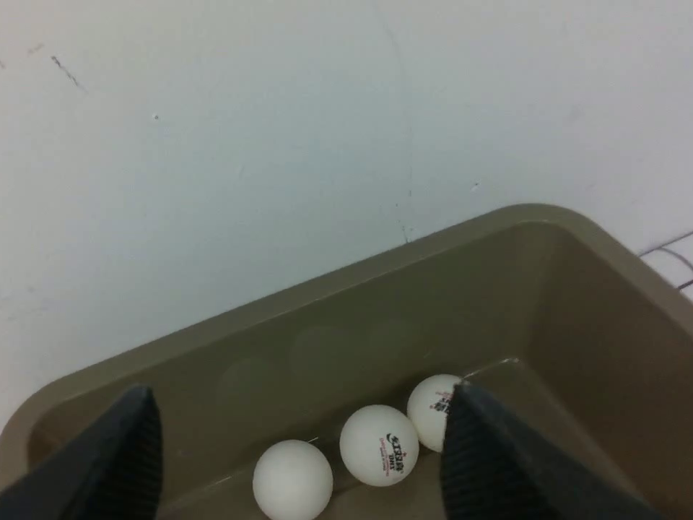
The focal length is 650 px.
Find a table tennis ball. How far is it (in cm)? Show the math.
Pixel: (380, 446)
Edge pixels: (360, 408), (397, 481)
Apparent size = √((397 - 360)² + (481 - 408)²) = 82 px
Real size ≈ 3.8 cm
Depth = focal length · real size / apparent size = 650 · 3.8 / 82 = 30.1 cm
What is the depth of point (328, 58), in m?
0.241
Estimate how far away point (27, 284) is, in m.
0.255
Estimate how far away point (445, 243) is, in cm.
32.1
